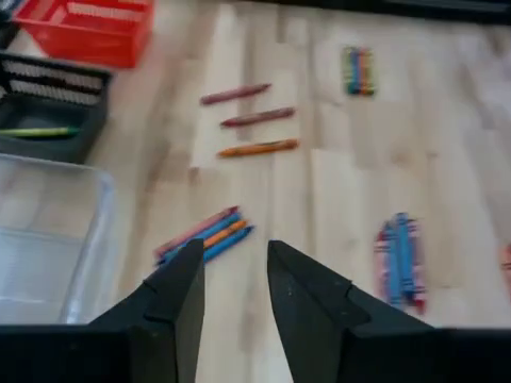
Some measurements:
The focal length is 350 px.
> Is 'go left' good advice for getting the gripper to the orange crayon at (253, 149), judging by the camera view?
No
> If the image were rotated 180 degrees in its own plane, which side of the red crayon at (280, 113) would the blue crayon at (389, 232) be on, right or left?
Left
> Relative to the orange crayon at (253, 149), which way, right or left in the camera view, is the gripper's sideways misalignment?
Left
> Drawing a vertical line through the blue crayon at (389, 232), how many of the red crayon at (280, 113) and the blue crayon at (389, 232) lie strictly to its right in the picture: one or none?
None
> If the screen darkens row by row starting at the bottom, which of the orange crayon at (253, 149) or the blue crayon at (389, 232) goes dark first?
The blue crayon
